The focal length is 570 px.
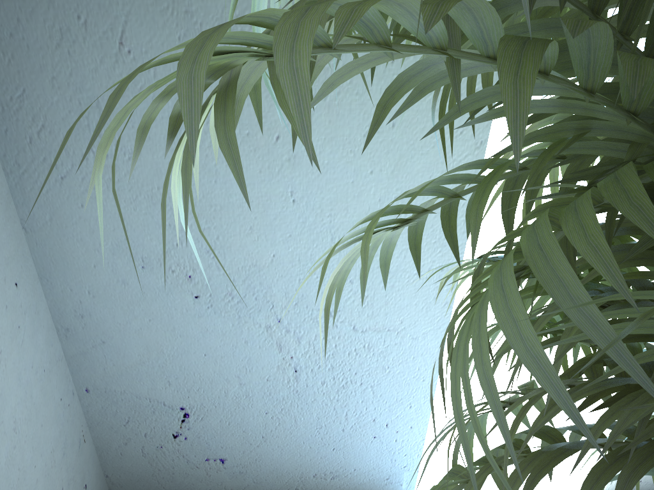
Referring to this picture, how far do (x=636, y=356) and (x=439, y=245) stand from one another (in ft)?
4.12

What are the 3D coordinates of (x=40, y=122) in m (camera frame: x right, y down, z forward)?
(-0.63, -0.27, 1.25)

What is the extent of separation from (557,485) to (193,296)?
165 cm

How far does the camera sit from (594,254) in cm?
19

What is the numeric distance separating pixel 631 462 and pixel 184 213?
30cm

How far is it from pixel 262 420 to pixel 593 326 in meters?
1.77

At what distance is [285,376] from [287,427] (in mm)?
247

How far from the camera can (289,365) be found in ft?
5.60

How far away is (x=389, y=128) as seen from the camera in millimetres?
1278

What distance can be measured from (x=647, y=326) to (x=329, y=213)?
1201 mm

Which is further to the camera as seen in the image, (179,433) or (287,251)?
(179,433)

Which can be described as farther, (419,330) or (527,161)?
(419,330)

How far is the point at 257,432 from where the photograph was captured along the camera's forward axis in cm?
189

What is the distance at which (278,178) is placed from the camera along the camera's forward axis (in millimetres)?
1344

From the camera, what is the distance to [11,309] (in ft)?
4.45

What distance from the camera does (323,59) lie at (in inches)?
10.6

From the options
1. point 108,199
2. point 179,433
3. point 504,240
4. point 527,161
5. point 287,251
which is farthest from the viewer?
point 179,433

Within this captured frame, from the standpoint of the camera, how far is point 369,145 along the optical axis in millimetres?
1301

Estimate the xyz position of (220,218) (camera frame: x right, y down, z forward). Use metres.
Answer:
(-0.27, -0.07, 1.40)

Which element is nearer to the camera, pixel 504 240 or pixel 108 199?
pixel 504 240

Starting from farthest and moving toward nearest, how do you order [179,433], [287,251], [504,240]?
1. [179,433]
2. [287,251]
3. [504,240]

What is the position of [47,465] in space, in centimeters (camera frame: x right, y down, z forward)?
(-77, 61, 156)

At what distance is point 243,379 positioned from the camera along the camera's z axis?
1738 millimetres
